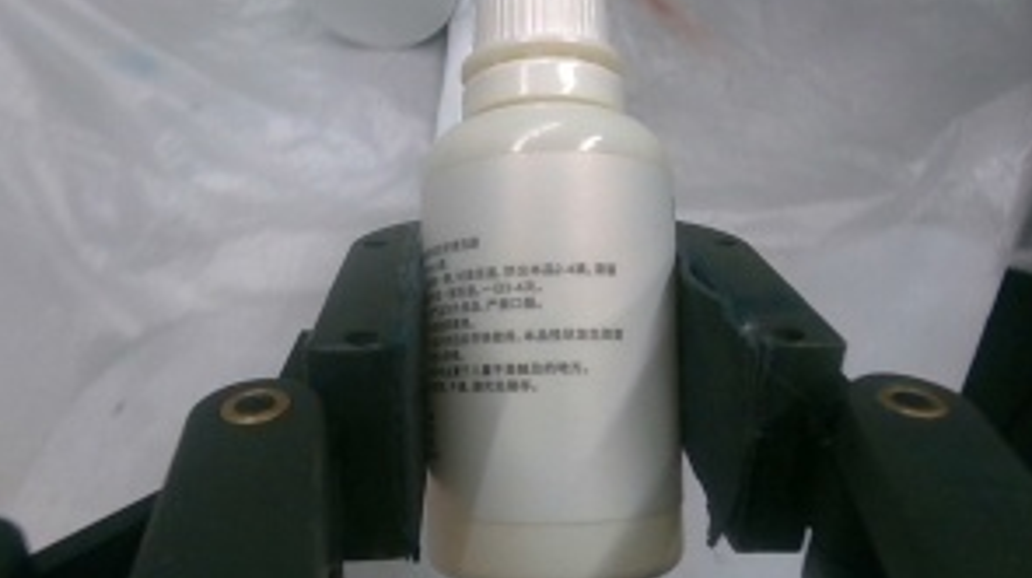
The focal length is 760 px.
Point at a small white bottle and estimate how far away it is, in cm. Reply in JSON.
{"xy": [547, 197], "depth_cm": 9.5}
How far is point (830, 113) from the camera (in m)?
0.22
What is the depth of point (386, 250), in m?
0.11
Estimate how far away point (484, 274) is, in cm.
9.6
